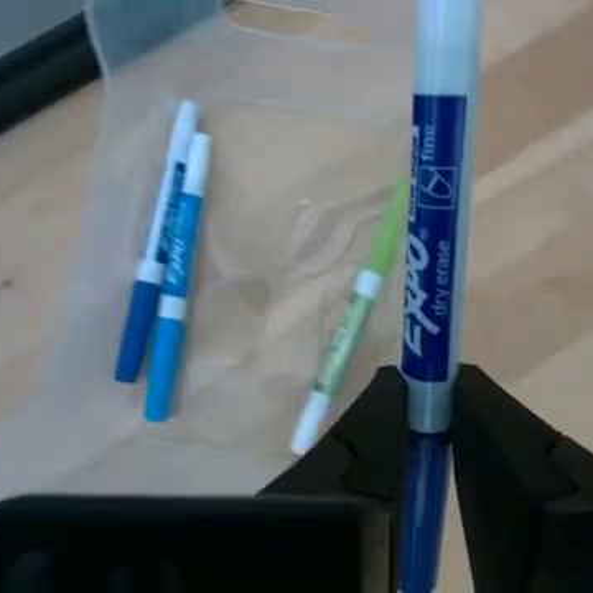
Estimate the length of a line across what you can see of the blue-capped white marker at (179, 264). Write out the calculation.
Actual span ≈ 13.7 cm
Edge pixels: (159, 420), (197, 134)
Span in the image = √((197 - 159)² + (420 - 134)²) = 289 px
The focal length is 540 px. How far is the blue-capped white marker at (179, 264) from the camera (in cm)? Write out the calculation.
Depth = focal length × actual span / span in the image = 540 × 13.7 / 289 = 25.6 cm
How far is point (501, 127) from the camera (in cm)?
26.9
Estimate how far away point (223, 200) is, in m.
0.260
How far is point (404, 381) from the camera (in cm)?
9.6
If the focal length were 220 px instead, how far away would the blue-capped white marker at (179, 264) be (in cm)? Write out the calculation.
Depth = focal length × actual span / span in the image = 220 × 13.7 / 289 = 10.4 cm
